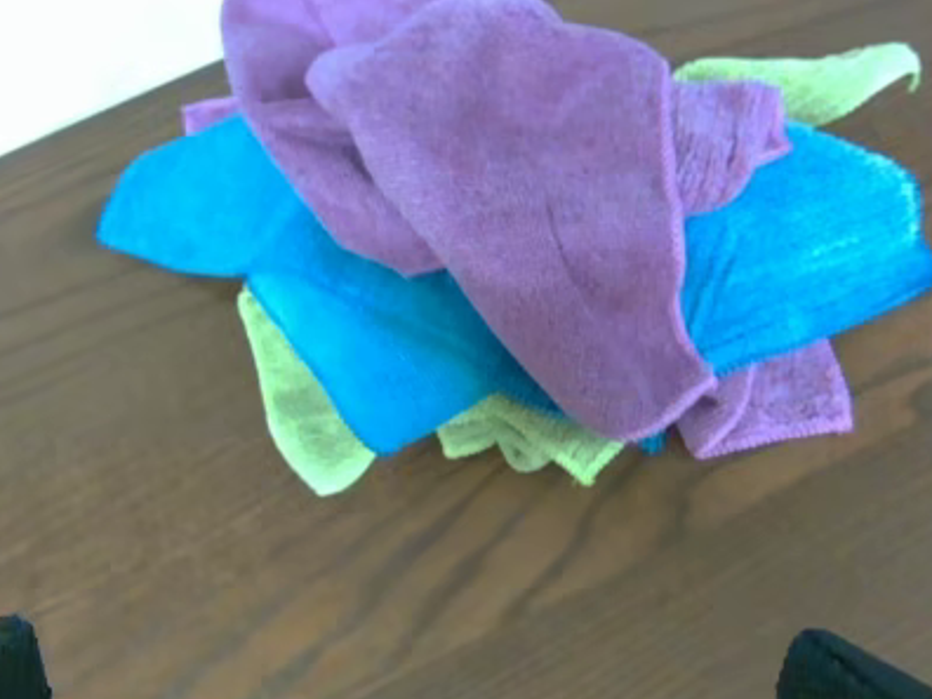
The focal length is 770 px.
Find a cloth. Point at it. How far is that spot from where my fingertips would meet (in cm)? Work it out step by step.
Where the fingertips would meet: pixel (403, 686), depth ≈ 9.5 cm
Cloth: pixel (450, 158), depth ≈ 26.1 cm
Ahead = object depth − fingertip depth = 26.1 − 9.5 = 16.6 cm
Right of the fingertips ≈ 1.6 cm
Down from the fingertips ≈ -11.9 cm
Straight-line distance = √(ahead² + right² + down²) = √(16.6² + 1.6² + (-11.9)²) = 20.5 cm
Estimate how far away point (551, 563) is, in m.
0.29
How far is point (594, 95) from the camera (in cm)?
26.2
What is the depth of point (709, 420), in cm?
28.6
